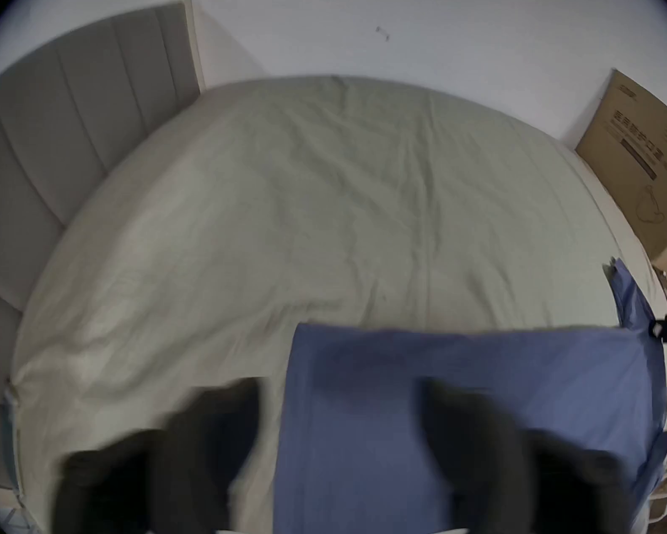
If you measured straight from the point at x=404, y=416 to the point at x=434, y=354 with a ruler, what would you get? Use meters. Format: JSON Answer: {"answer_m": 0.051}
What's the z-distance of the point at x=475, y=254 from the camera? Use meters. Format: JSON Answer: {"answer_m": 0.217}
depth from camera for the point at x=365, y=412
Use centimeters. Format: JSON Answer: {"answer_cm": 13.7}
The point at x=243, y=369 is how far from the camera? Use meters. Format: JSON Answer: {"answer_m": 0.151}
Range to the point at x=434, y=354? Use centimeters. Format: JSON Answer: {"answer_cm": 15.9}
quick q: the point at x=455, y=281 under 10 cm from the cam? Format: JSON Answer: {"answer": false}
